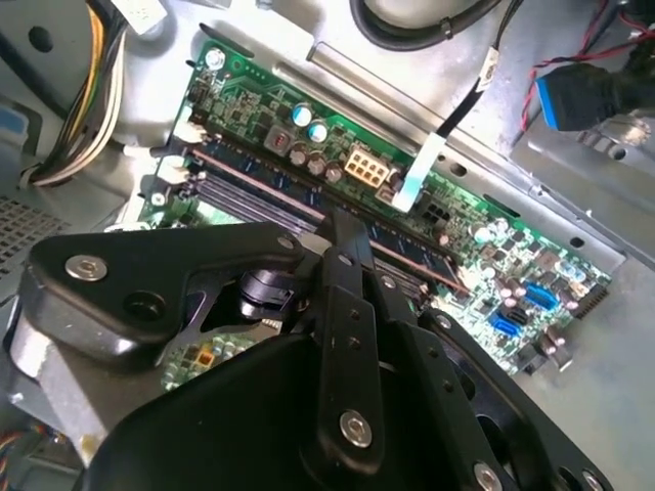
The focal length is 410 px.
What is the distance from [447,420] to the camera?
7.1 centimetres

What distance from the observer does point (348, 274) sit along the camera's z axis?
0.112m

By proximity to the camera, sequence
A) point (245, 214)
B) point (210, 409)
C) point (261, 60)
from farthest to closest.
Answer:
point (245, 214) > point (261, 60) > point (210, 409)

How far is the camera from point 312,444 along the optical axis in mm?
60

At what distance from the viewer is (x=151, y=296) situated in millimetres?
72

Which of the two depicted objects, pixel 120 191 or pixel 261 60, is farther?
pixel 120 191

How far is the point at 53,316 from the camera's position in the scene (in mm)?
65

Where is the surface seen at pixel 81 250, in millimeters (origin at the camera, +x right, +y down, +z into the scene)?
(-45, 1, 74)

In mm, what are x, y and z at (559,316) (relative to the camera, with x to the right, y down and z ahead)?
(138, 42, 238)

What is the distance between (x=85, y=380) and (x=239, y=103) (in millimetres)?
144

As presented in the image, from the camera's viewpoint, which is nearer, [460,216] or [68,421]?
[68,421]

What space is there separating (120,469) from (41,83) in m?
0.198

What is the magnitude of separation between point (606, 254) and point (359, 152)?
159mm

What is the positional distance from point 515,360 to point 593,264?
2.88 inches

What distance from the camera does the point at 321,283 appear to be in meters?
0.104

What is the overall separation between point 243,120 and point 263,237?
9.4cm

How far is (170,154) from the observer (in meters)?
0.178

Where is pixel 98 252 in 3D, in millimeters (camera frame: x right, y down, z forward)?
(-43, 1, 75)

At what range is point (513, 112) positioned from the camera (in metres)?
0.199

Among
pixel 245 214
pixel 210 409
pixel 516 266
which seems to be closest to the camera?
pixel 210 409

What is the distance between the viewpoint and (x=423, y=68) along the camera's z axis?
0.187m

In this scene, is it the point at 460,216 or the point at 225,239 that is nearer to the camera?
the point at 225,239
